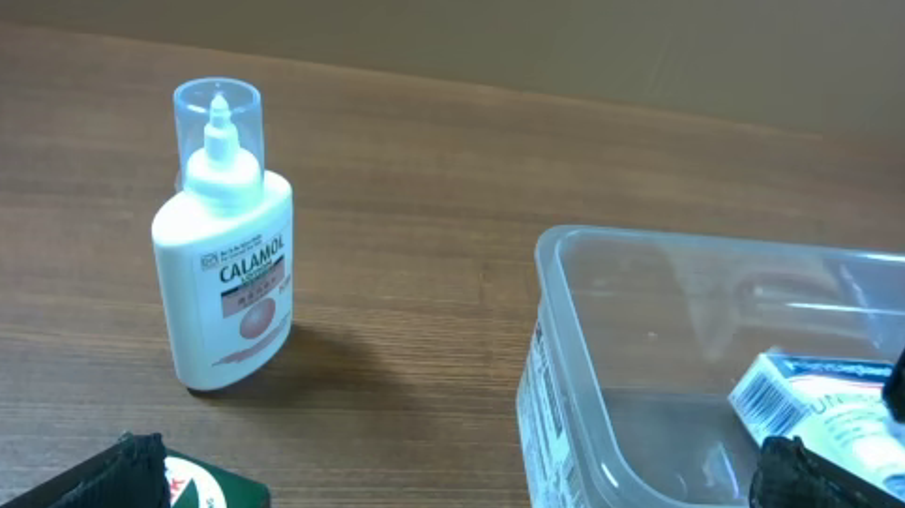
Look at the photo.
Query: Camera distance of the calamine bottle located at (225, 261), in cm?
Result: About 23.6 centimetres.
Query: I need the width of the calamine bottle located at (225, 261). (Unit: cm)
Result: About 5.4 centimetres.
